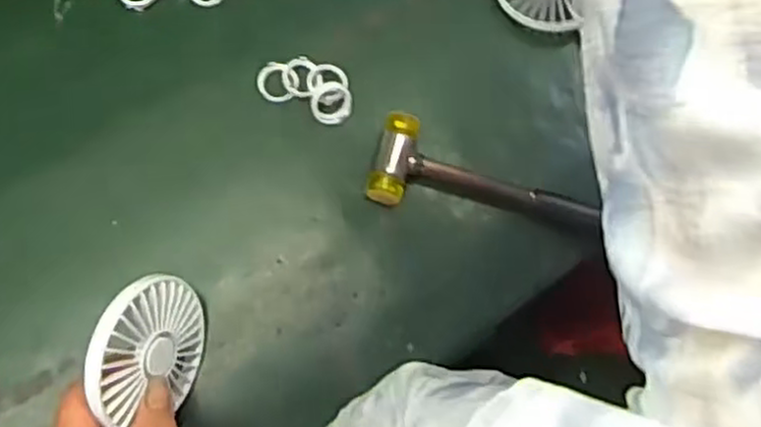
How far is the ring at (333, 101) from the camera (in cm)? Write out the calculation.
Edge pixels: (331, 81), (331, 126)
True size ≈ 3.2 cm
Size in the image = 126 - 81 = 45 px
Focal length ≈ 730 px
Depth = focal length * true size / size in the image = 730 * 3.2 / 45 = 51.9 cm
